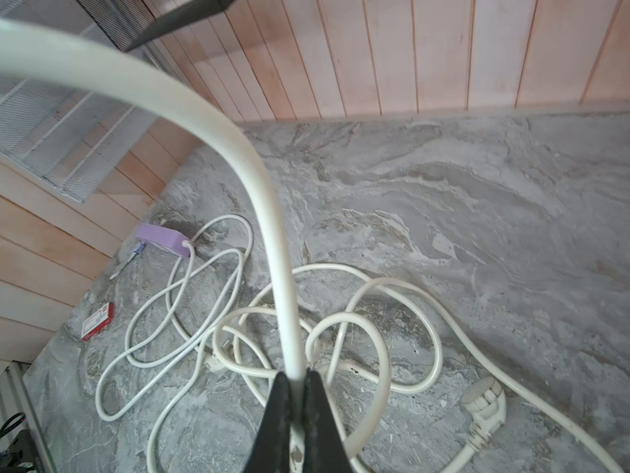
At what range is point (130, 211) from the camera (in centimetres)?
73.1

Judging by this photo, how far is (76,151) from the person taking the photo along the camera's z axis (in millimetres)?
522

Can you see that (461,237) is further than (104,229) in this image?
No

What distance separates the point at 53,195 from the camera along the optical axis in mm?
589

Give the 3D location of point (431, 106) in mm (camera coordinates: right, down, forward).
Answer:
(208, -218, 492)

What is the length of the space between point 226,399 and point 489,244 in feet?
1.218

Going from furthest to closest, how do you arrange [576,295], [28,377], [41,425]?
[28,377] → [41,425] → [576,295]

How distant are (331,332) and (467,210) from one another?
0.750 feet

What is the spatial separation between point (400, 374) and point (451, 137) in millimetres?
332

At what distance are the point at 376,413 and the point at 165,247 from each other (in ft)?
1.694

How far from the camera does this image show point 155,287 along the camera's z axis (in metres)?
0.516

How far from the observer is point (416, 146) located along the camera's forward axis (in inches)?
17.49

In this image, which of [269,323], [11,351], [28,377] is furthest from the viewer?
[11,351]

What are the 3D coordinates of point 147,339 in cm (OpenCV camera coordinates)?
(-28.6, 16.3, 44.1)

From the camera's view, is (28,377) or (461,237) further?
(28,377)

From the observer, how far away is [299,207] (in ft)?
1.569

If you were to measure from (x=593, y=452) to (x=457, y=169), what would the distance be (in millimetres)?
298

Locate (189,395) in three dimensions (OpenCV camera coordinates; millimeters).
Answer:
(-177, 208, 368)

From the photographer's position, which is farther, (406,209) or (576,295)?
(406,209)

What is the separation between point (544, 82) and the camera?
0.395 m

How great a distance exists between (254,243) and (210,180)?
0.867 feet

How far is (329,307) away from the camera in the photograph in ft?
1.178

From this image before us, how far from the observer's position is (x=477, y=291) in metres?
0.304
